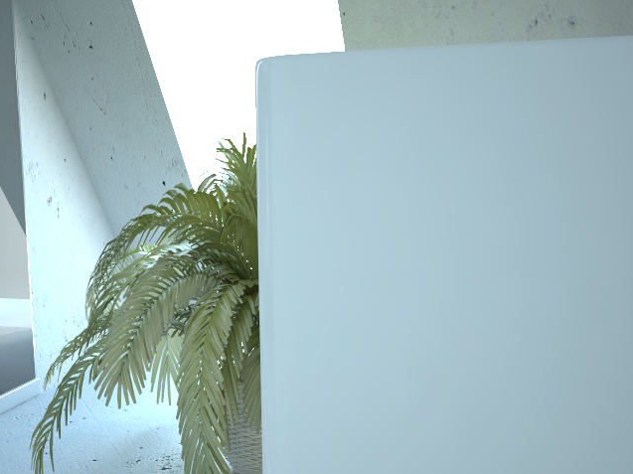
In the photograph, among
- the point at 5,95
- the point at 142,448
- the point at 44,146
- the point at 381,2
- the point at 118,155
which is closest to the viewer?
the point at 142,448

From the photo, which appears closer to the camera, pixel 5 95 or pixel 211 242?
pixel 211 242

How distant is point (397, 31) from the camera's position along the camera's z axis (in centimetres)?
274

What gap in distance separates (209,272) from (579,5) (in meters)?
1.32

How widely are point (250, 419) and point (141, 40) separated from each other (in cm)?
149

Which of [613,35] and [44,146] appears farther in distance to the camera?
[44,146]

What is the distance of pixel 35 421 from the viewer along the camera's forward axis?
2746mm

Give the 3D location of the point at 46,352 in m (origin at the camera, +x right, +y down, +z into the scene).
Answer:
(-0.97, 0.41, 3.10)

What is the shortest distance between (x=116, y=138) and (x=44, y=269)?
56 cm

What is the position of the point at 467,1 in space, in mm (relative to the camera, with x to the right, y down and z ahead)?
(437, -684, 2636)

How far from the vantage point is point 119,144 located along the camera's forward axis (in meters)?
3.26

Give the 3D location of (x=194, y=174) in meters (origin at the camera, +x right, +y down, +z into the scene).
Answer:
(-0.47, -0.24, 3.36)

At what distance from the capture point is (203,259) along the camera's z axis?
213 centimetres

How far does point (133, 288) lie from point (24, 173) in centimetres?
118

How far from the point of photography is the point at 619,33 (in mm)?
2622

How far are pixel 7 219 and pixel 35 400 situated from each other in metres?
0.64

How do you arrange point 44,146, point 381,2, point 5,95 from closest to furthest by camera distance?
point 381,2
point 5,95
point 44,146

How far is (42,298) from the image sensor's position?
3.08 m

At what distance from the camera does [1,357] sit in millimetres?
2835

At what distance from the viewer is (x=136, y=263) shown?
2140 mm

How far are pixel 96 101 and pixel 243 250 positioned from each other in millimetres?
1251

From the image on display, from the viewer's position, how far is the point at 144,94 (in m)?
3.08
